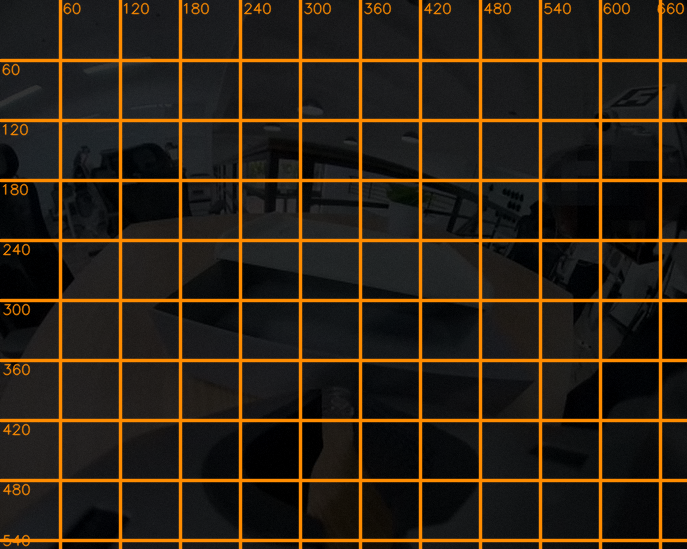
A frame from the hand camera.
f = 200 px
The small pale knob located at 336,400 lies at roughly 10.5 centimetres from the camera.
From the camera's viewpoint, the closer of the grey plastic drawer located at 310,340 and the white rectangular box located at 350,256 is the grey plastic drawer.
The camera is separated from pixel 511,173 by 517.6 centimetres.
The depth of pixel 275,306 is 20.8 centimetres.
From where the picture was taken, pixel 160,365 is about 12.8 centimetres away.
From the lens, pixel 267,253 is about 17.8 centimetres away.
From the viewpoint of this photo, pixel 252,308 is 19.7 centimetres away.
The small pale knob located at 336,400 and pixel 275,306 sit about 12.9 centimetres from each other.
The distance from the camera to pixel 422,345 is 18.0 centimetres.
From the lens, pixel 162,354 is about 13.8 centimetres away.
